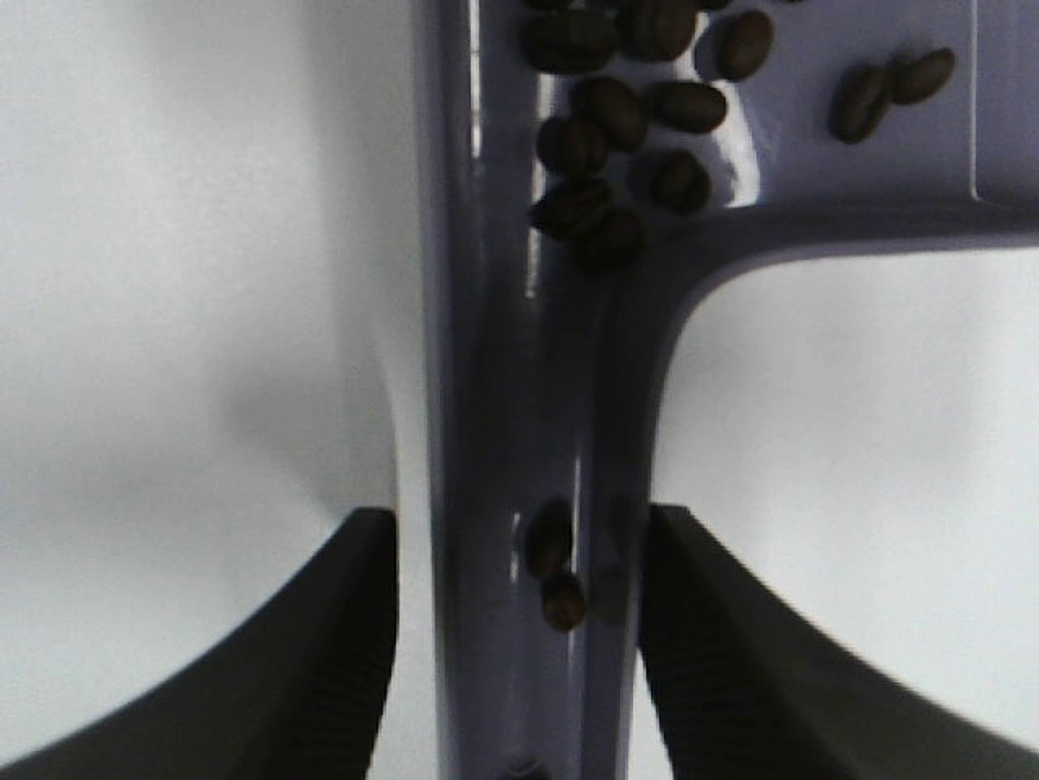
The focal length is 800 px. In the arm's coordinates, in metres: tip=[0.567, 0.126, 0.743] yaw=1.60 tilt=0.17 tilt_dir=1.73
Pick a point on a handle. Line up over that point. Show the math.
Handle: pixel (520, 407)
Spot straight below the gripper: (502, 520)
Gap right in the picture ≈ 0.003 m
Gap up in the picture ≈ 0.020 m
Picture right, in the arm's axes = (cos(yaw), sin(yaw)) = (cos(1.60), sin(1.60)) = (-0.029, 1.000)
Picture up, in the arm's axes = (-sin(yaw), cos(yaw)) = (-1.000, -0.029)
Move = gap right · picture right + gap up · picture up = 0.003 · (-0.029, 1.000) + 0.020 · (-1.000, -0.029) = (-0.020, 0.002) m
New position = tip + move = (0.567, 0.126) + (-0.020, 0.002) = (0.547, 0.128) m
Distance to move = √((-0.020)² + 0.002²) = 0.02010 m
Lined up before moving (within 0.02 m)? 0.02010 ≥ 0.02, so no
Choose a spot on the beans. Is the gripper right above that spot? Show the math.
Beans: pixel (625, 116)
Spot straight below the gripper: (502, 520)
Gap right in the picture ≈ 0.017 m
Gap up in the picture ≈ 0.065 m
Picture right, in the arm's axes = (cos(yaw), sin(yaw)) = (cos(1.60), sin(1.60)) = (-0.029, 1.000)
Picture up, in the arm's axes = (-sin(yaw), cos(yaw)) = (-1.000, -0.029)
Move = gap right · picture right + gap up · picture up = 0.017 · (-0.029, 1.000) + 0.065 · (-1.000, -0.029) = (-0.065, 0.015) m
New position = tip + move = (0.567, 0.126) + (-0.065, 0.015) = (0.502, 0.141) m
Distance to move = √((-0.065)² + 0.015²) = 0.067 m
Lined up (within 0.02 m)? 0.067 ≥ 0.02, so no
